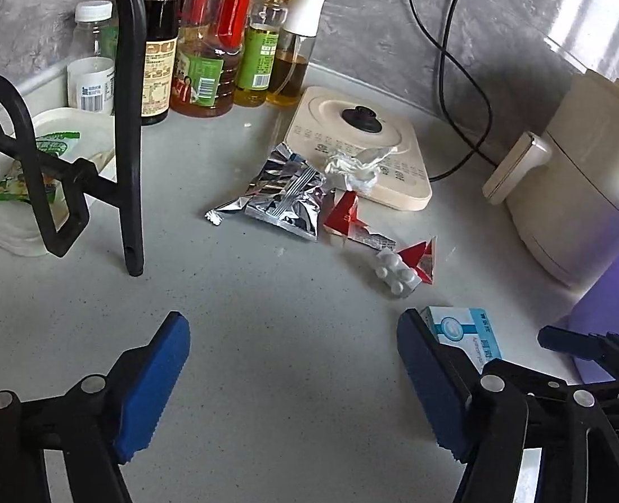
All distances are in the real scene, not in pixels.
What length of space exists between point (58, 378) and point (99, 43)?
0.309m

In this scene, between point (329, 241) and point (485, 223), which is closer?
point (329, 241)

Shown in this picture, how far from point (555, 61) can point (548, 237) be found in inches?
11.13

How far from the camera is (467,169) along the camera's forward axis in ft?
1.599

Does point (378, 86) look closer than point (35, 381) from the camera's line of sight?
No

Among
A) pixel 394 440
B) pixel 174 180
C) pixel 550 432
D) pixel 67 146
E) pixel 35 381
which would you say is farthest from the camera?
pixel 174 180

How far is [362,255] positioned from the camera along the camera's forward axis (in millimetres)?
297

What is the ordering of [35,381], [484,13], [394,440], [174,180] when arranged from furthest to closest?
[484,13], [174,180], [394,440], [35,381]

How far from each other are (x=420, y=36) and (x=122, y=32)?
1.456 ft

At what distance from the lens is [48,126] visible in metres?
0.256

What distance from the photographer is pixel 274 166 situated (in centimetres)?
29.7

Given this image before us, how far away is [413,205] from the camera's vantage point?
339 millimetres

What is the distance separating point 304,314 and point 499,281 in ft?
0.757

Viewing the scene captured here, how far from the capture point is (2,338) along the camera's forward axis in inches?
5.77

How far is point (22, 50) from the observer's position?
20.0 cm

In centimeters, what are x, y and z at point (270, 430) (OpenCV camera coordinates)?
(-2.1, 10.3, 17.9)

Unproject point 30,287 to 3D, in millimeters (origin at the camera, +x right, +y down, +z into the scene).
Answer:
(-185, 28, 176)

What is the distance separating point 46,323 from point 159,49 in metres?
0.264

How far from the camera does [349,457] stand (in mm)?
180

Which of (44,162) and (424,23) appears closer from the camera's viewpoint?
(44,162)

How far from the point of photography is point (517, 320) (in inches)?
11.93

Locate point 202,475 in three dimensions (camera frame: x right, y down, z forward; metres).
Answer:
(-0.054, 0.120, 0.150)

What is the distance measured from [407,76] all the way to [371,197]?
0.250 meters
